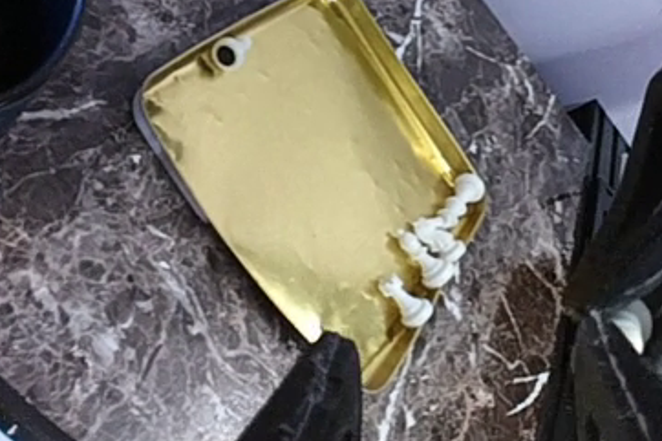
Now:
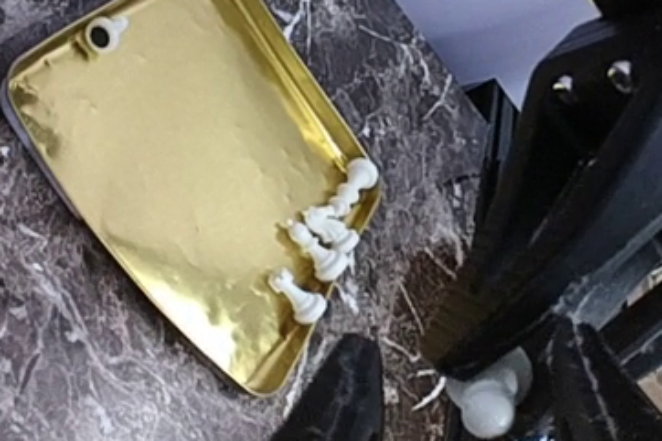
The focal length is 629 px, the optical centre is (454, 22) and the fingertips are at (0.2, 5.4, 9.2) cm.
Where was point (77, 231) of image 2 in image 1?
[203, 233]
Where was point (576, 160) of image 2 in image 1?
out of view
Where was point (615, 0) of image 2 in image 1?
out of view
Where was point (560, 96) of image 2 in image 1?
out of view
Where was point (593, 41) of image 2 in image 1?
out of view
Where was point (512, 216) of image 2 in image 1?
[637, 197]
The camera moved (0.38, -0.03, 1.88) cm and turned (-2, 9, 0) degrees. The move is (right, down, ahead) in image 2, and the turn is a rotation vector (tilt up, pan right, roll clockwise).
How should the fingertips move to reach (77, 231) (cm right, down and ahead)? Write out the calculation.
In image 1: (203, 233)
Lens distortion: too large to triangulate
Depth by eye ≈ 20.3 cm
Right of the camera ≈ -14.5 cm
Down from the camera ≈ 8.0 cm
From the fingertips = (right, down, depth) - fingertips = (-14.5, 8.0, 20.3) - (0.2, 5.4, 9.2) = (-14.7, 2.6, 11.1) cm
Between the fingers? no
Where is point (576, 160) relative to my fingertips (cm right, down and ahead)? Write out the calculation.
In image 1: out of view, so can't triangulate
Depth by eye ≈ 13.5 cm
Right of the camera = (x - centre x) × depth / focal length = (576 - 454) × 13.5 / 629 = 2.6 cm
Down from the camera = (y - centre y) × depth / focal length = (160 - 22) × 13.5 / 629 = 3.0 cm
From the fingertips = (right, down, depth) - fingertips = (2.6, 3.0, 13.5) - (0.2, 5.4, 9.2) = (2.4, -2.4, 4.3) cm
Between the fingers? no
